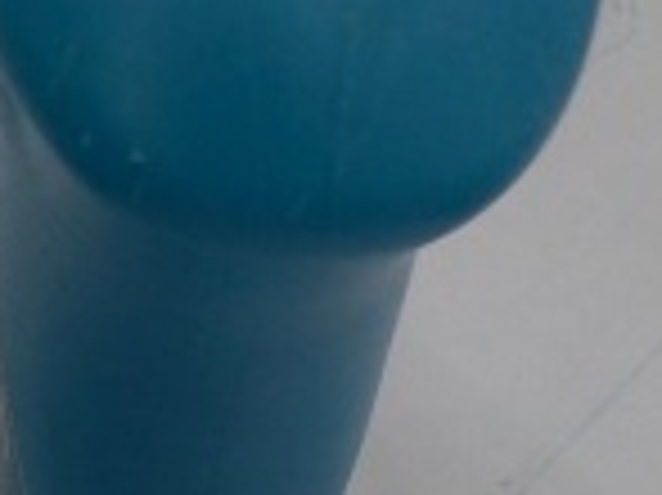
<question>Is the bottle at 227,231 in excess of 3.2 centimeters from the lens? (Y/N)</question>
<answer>Y</answer>
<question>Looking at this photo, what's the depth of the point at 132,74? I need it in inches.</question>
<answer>2.4 inches</answer>
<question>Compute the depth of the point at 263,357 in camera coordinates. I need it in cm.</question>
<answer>8.5 centimeters</answer>
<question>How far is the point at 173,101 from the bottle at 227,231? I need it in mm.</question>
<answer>10 millimeters</answer>
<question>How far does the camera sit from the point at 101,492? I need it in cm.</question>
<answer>10.2 centimeters</answer>
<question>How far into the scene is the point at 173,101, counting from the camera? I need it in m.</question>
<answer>0.062 meters</answer>
